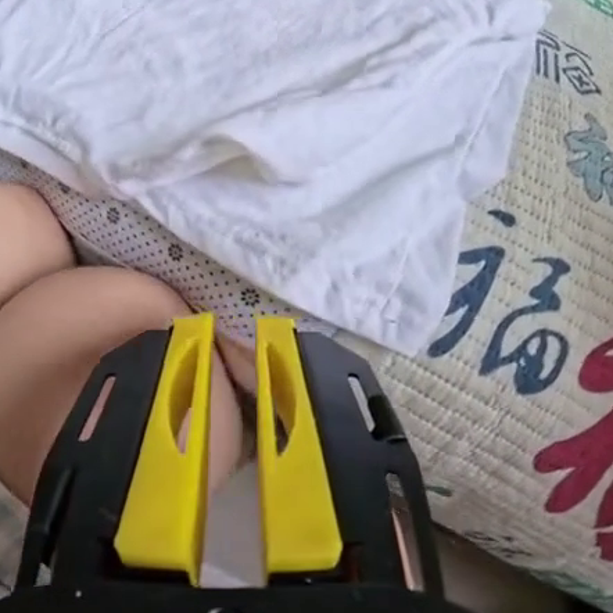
Q: Tell me the distance from the camera to the point at column 174, row 103. I need it in centimeters. No need to be exact. Format: JSON
A: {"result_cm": 28}
Q: What depth would a depth sensor at the camera report for the point at column 276, row 248 (centimeters)? No need to be exact. Format: JSON
A: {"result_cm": 27}
Q: Tell me how far into the scene the point at column 473, row 162 sits, measured from the camera. I need it in centimeters. No need to be exact. Format: JSON
A: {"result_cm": 30}
Q: Order the point at column 278, row 549 and the point at column 423, row 416 by distance to the camera: which is closest? Format: JSON
A: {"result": "point at column 278, row 549"}
Q: Distance of the point at column 325, row 160 from the lens (centimeters)? No need to be exact. Format: JSON
A: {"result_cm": 25}
Q: Can you tell how far the point at column 217, row 67 is from the camera (centimeters)? No need to be exact. Format: JSON
A: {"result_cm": 28}
